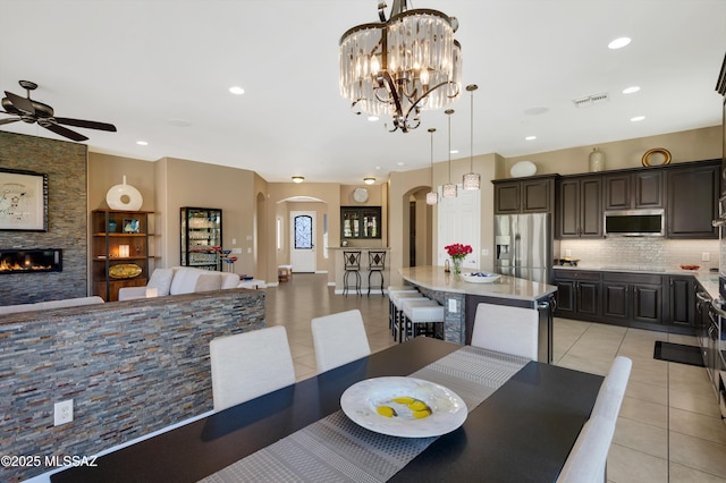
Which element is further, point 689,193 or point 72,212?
point 72,212

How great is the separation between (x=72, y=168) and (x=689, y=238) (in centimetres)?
949

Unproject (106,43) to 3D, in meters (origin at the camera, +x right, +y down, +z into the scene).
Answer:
(-2.07, -1.60, 2.79)

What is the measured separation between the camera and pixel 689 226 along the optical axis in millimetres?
4824

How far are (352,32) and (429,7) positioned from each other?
1.03 meters

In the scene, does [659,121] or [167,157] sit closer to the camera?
[659,121]

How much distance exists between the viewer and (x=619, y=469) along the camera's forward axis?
6.75 feet

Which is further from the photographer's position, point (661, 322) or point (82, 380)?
point (661, 322)

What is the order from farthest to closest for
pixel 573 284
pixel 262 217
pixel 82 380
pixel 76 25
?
pixel 262 217
pixel 573 284
pixel 76 25
pixel 82 380

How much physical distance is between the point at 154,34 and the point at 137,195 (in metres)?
4.48

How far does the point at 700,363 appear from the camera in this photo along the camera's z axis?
3.70 metres

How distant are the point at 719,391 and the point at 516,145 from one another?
4.20m

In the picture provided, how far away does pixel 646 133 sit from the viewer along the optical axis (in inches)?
202

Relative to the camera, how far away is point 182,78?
11.1ft

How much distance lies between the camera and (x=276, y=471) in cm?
94

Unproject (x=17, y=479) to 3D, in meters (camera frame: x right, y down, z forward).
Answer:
(-1.88, 1.29, 1.88)

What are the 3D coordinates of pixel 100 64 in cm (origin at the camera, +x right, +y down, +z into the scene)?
(-236, -160, 311)

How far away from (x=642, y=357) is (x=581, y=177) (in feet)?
9.64

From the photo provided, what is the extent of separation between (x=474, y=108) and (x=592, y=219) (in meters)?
3.00

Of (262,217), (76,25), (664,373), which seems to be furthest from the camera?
(262,217)

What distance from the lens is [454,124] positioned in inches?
187

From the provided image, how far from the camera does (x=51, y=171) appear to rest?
5.48m

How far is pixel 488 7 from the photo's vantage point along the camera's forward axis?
2348 mm
